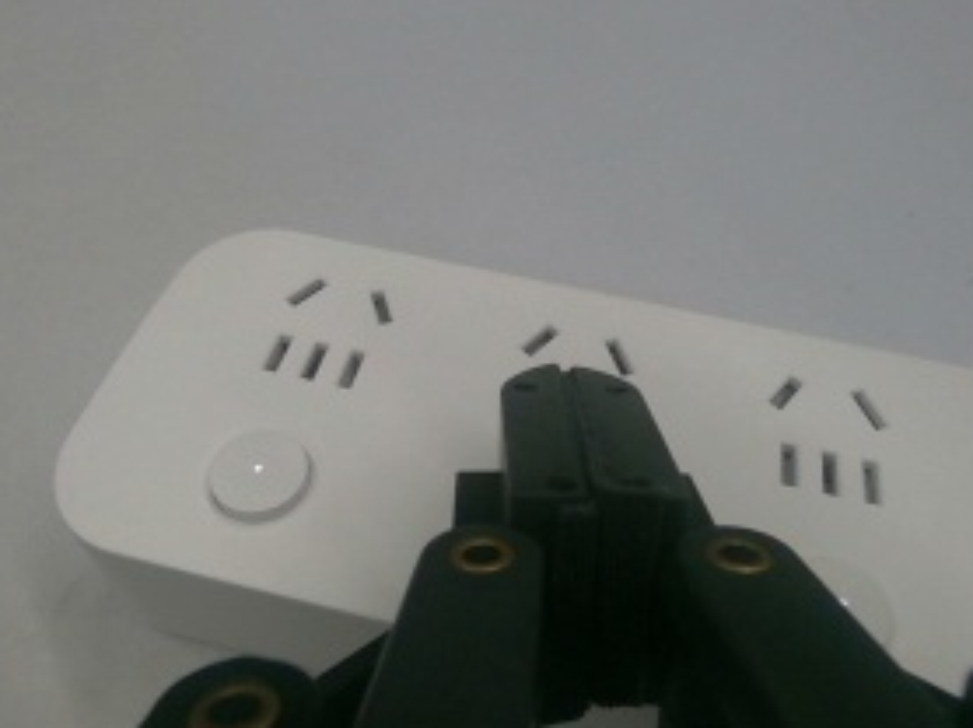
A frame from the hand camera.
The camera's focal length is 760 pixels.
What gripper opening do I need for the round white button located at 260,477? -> 15 millimetres
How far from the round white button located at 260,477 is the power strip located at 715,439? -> 71 millimetres
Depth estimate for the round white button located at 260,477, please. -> 112 millimetres
